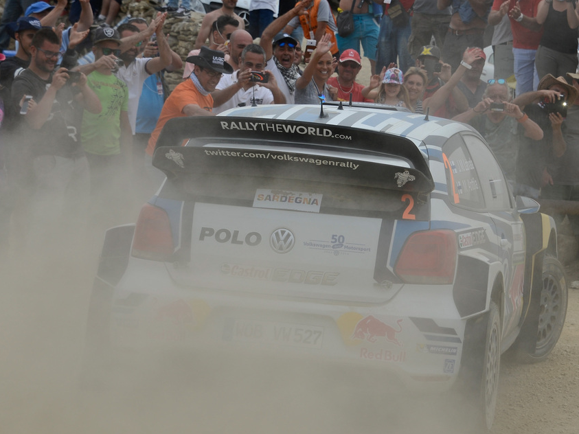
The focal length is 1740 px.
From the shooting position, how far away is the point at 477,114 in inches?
692

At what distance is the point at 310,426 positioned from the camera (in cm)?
886

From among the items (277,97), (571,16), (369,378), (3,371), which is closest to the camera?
(369,378)

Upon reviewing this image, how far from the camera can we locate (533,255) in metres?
12.1

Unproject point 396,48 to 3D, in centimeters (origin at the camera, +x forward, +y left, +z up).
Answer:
(2336, -144, 227)

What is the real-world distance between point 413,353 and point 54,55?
776 cm

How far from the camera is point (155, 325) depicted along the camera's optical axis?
8597 millimetres

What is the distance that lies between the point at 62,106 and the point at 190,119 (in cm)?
701

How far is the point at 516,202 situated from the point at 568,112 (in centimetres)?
707

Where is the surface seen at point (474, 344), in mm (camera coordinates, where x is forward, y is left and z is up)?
(8438, -899, -620)

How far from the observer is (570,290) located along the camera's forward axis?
778 inches

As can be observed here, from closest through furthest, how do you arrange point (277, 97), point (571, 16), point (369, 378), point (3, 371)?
point (369, 378) < point (3, 371) < point (277, 97) < point (571, 16)

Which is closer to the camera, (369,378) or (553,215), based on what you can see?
(369,378)

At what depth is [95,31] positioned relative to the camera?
16961mm

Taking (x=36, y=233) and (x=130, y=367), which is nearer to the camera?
(x=130, y=367)

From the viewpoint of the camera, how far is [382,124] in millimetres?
9528

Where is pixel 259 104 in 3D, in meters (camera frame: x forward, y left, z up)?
(16.30, 0.28, 1.06)

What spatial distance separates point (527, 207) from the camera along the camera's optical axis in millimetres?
12239

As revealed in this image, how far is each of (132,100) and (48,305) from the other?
403 centimetres

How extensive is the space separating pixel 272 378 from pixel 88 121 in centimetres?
850

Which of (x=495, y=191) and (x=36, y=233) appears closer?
(x=495, y=191)

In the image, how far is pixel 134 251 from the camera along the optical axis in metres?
8.89

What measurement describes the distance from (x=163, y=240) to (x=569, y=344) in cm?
681
